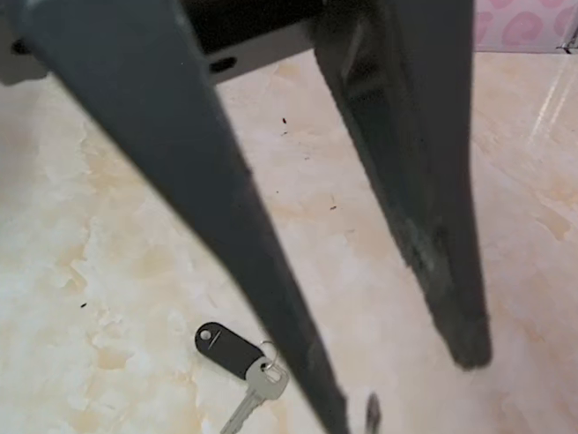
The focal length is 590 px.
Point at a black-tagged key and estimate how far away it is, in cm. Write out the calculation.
Pixel: (221, 345)
Endpoints: (197, 329), (252, 365)
Size in pixels = sqrt((252 - 197)^2 + (365 - 329)^2) = 66 px
Real size ≈ 4.2 cm
Depth = focal length * real size / size in pixels = 590 * 4.2 / 66 = 37.5 cm
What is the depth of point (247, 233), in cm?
8.8
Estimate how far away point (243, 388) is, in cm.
37.0
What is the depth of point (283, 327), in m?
0.091
